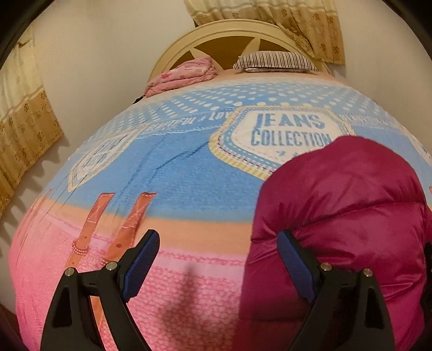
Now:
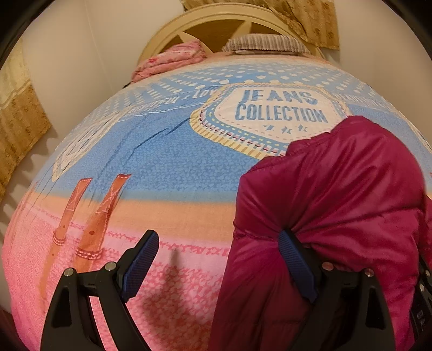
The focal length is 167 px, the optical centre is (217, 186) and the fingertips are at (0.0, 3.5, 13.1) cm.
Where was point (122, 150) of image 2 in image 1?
[145, 169]
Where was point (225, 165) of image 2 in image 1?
[244, 189]
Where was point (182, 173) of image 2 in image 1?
[205, 195]
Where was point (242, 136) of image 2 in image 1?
[258, 162]
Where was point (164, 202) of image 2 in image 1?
[191, 221]
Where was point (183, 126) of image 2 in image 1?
[202, 150]
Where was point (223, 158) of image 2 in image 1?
[241, 182]
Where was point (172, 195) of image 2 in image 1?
[198, 215]
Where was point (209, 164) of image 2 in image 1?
[230, 188]
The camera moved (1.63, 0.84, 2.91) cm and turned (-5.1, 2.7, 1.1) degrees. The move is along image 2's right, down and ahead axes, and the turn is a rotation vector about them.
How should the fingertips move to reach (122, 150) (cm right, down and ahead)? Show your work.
Match in image 1: (145, 169)
Lens distortion: too large to triangulate
Depth by eye ≈ 26.9 cm
Right of the camera ≈ -17.5 cm
Down from the camera ≈ -6.6 cm
Offset = (right, down, depth) − fingertips = (-17.5, -6.6, 26.9) − (0.0, 3.5, 13.1) = (-17.5, -10.1, 13.8) cm
Is that point where the fingertips would close? no
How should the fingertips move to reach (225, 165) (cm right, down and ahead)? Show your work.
Match in image 1: (244, 189)
Lens distortion: small
With the camera's turn undone = (244, 189) rotated by (5.1, -2.7, -1.1) degrees = (236, 174)
Parallax in x = 236 − 225 = 11 px
Pixels from centre = 236 − 217 = 19 px
Depth = (focal length × move right − pixels from centre × move ahead) ÷ parallax = (167 × 1.63 − 19 × 2.91) ÷ 11 = (272.21 − 55.29) ÷ 11 = 216.92 ÷ 11 = 19.7 cm
Right of the camera = (x − centre x) × depth ÷ focal length = (225 − 217) × 19.7 ÷ 167 = 0.9 cm
Down from the camera = (y − centre y) × depth ÷ focal length = (165 − 186) × 19.7 ÷ 167 = -2.5 cm
Offset = (right, down, depth) − fingertips = (0.9, -2.5, 19.7) − (0.0, 3.5, 13.1) = (0.9, -6.0, 6.6) cm
Is that point where the fingertips would close? no
